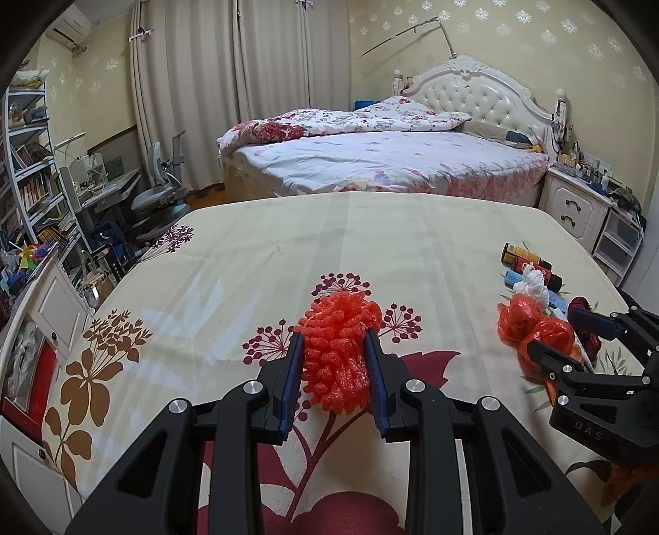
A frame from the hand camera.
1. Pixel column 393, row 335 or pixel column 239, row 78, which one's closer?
Pixel column 393, row 335.
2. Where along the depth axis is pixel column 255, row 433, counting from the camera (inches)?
2.4 inches.
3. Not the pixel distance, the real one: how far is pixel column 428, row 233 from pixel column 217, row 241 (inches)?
11.8 inches.
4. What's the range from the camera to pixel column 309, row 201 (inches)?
16.5 inches.
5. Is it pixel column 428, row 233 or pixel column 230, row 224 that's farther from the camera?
Pixel column 230, row 224.
